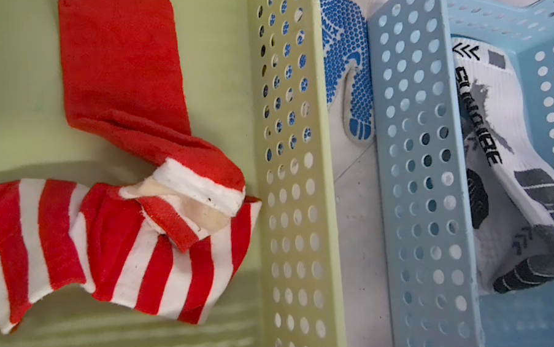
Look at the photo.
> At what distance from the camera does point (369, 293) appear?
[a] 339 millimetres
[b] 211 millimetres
a
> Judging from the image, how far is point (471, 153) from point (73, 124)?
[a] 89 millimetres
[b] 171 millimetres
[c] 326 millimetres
c
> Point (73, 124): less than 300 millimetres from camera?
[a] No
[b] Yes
b
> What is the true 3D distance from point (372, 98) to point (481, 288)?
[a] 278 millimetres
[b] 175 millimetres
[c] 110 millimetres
b
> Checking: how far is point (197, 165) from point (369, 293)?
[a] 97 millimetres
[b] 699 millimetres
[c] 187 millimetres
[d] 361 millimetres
c
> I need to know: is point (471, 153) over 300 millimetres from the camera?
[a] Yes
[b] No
a
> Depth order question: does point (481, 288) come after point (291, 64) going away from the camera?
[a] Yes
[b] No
a
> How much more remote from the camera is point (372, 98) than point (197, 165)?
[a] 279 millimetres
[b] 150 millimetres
b
